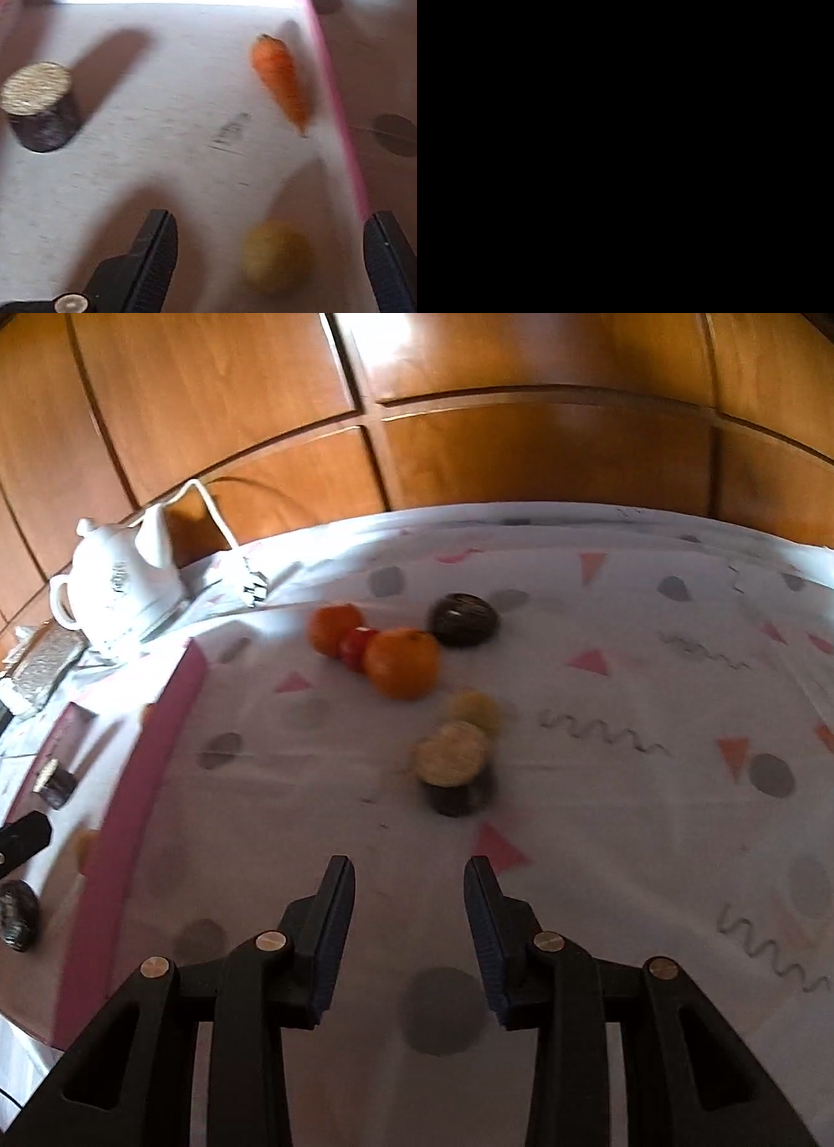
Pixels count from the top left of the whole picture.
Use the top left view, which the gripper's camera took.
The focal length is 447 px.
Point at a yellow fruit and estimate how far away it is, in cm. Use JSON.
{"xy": [276, 258], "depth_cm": 15.0}
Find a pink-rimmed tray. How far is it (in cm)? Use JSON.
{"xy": [199, 80], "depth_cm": 23.0}
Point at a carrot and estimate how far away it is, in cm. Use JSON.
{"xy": [281, 77], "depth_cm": 22.0}
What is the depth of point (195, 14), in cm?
26.9
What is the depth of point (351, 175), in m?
0.17
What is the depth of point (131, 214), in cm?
17.3
